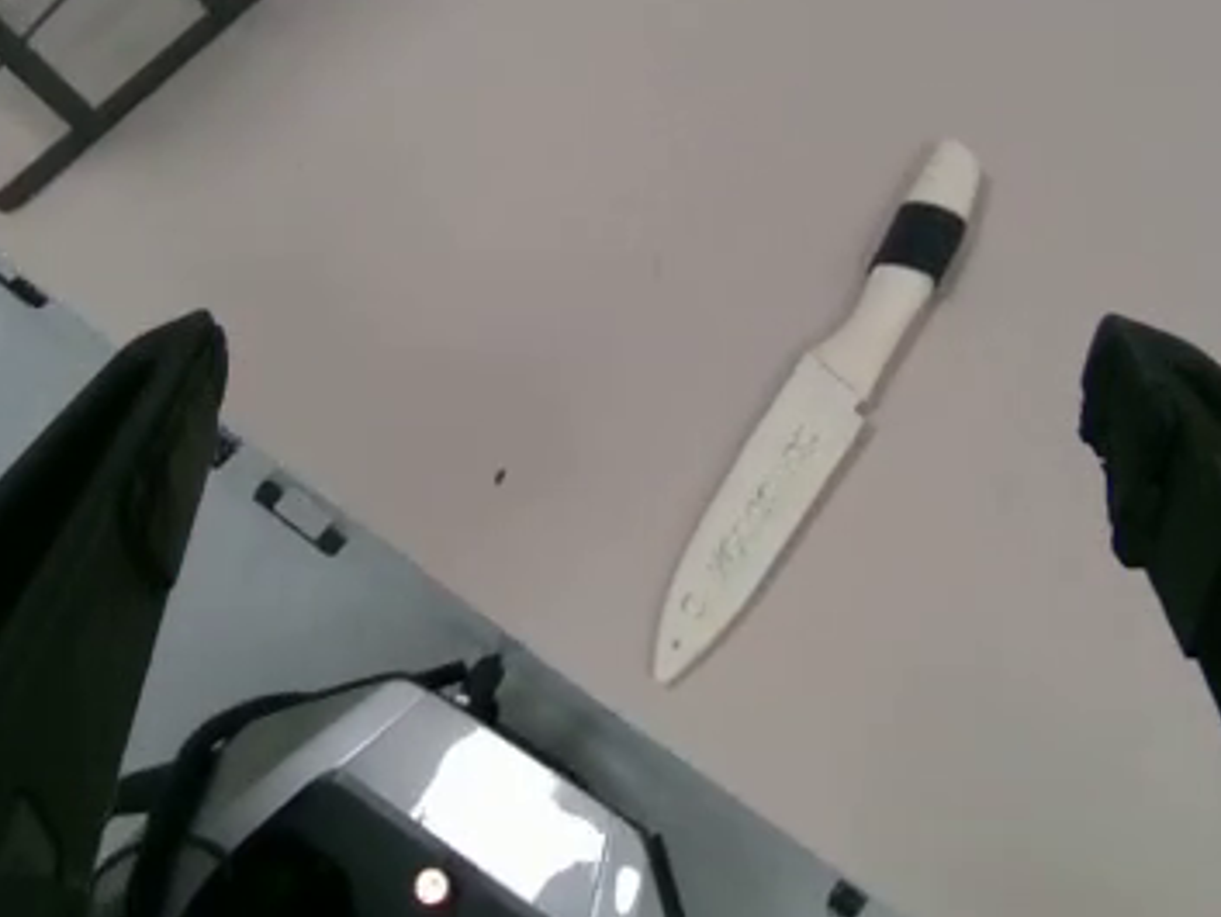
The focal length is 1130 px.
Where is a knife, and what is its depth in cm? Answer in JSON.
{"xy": [807, 430], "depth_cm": 34.0}
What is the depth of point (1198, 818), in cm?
28.7
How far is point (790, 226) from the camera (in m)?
0.374
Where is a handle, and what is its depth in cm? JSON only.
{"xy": [921, 240], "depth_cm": 35.0}
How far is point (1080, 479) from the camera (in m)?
0.325
